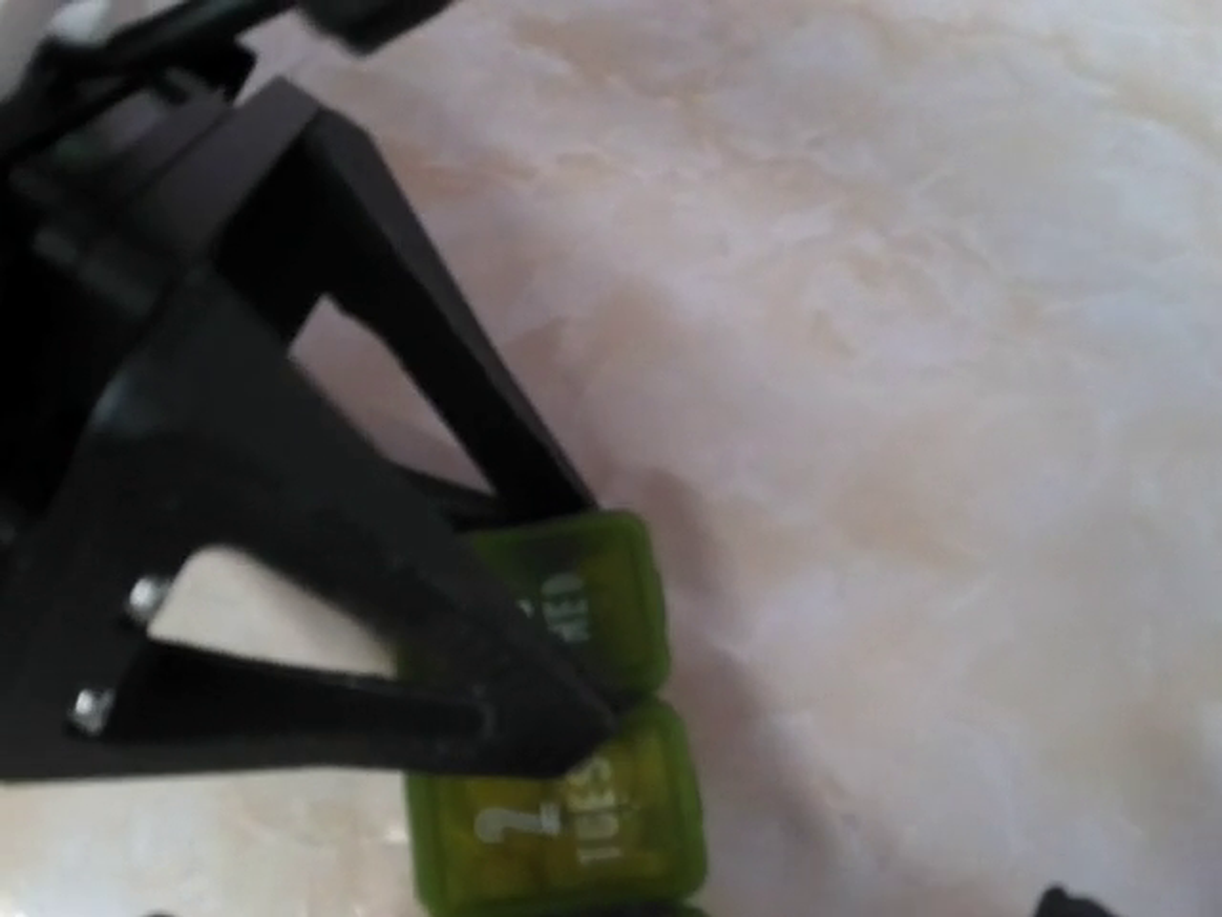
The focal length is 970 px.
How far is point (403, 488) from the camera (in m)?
0.102
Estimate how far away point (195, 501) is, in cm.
8.6
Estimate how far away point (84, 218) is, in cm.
8.6
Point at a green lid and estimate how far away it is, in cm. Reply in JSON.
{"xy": [604, 835], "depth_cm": 12.8}
